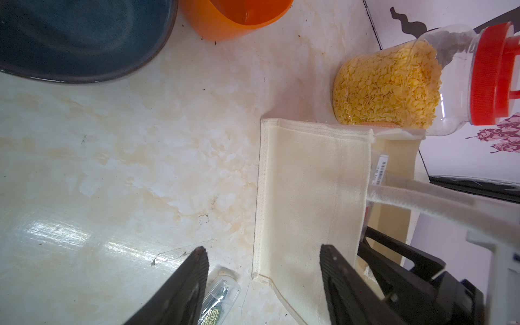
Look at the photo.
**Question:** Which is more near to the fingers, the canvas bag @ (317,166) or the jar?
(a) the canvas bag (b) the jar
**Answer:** (a) the canvas bag

